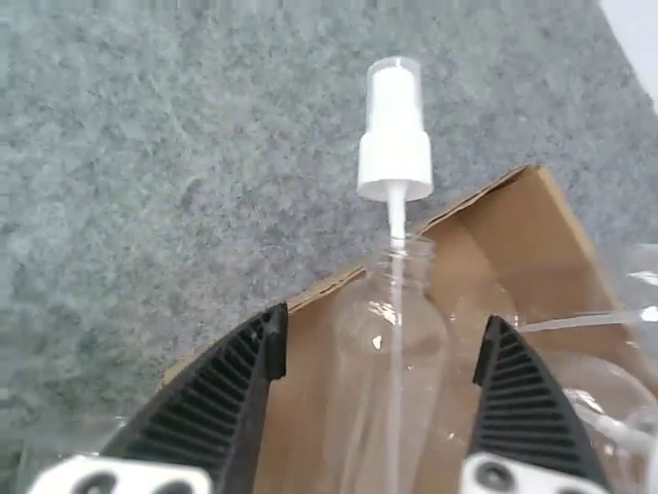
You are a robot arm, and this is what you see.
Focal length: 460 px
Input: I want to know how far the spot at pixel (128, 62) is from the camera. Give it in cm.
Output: 17.8 cm
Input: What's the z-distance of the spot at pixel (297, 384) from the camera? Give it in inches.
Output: 6.8 in
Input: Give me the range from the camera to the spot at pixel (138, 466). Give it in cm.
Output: 6.5 cm
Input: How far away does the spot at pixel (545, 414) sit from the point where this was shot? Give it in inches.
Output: 3.4 in
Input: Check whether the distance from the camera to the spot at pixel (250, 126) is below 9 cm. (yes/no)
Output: no
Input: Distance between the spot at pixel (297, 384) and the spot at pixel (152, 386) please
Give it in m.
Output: 0.051 m
